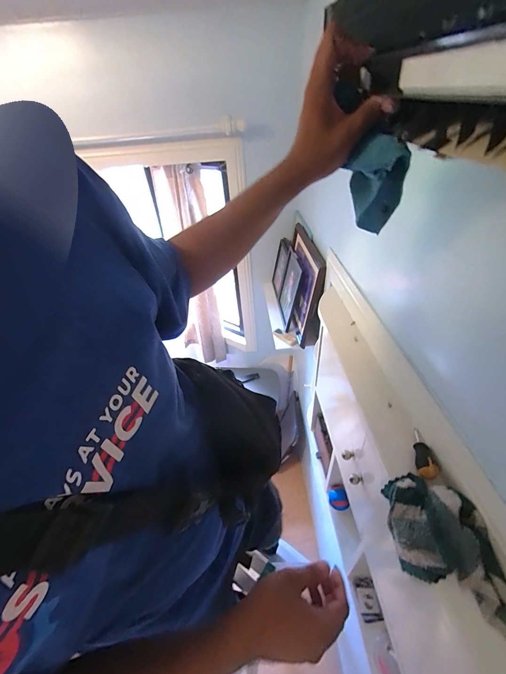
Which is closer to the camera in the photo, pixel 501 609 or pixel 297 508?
pixel 501 609

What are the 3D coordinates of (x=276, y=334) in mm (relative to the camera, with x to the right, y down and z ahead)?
(115, -13, 1385)

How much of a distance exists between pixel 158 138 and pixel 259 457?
1.581 meters

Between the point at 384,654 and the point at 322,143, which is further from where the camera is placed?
the point at 384,654

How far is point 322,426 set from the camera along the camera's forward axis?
3.668 feet

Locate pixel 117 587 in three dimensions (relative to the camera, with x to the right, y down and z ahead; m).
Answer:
(-0.124, 0.228, 0.260)

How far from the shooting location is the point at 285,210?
159.0 centimetres

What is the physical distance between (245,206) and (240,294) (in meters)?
1.625

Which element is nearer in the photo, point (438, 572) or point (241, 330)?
point (438, 572)

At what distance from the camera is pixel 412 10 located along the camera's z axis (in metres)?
0.272

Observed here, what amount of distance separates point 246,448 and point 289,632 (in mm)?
213

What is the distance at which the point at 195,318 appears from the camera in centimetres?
208.6

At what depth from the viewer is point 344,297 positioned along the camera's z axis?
2.914 ft

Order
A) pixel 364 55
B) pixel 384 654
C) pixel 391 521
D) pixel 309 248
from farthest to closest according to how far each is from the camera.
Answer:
1. pixel 309 248
2. pixel 384 654
3. pixel 391 521
4. pixel 364 55

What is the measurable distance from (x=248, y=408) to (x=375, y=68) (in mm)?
437

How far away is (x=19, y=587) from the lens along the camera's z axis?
17.7 centimetres

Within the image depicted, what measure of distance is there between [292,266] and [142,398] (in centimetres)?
124.2

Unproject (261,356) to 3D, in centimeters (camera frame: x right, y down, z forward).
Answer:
(6.4, 14.8, 222.1)

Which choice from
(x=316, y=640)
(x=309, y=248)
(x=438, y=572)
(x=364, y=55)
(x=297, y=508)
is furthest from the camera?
(x=297, y=508)

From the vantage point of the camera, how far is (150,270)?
0.945ft

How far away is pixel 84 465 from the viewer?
8.11 inches

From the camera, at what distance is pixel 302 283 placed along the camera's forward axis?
1333 mm

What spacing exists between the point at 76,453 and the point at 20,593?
3.29 inches
